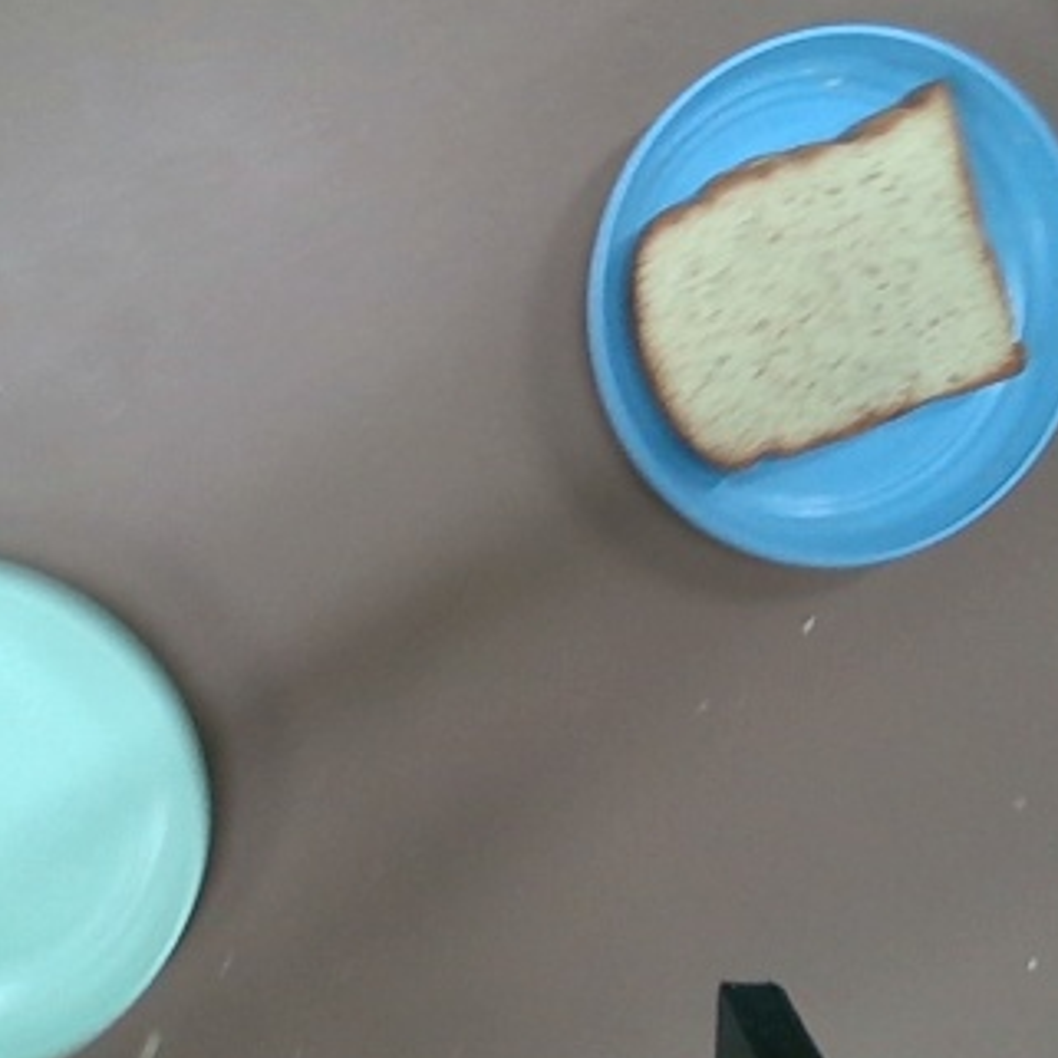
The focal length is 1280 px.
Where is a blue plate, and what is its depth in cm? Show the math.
Pixel: (881, 496)
Endpoints: (840, 28), (840, 565)
Size in the image = 565 - 28 = 537 px
Physical size ≈ 19.7 cm
Distance = focal length × physical size / size in the image = 1280 × 19.7 / 537 = 47.0 cm
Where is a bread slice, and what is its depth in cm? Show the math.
Pixel: (822, 298)
Endpoints: (643, 351), (980, 227)
Size in the image = √((980 - 643)² + (351 - 227)²) = 359 px
Physical size ≈ 13.3 cm
Distance = focal length × physical size / size in the image = 1280 × 13.3 / 359 = 47.4 cm
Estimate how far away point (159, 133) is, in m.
0.450
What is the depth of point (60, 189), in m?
0.448
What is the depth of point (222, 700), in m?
0.484
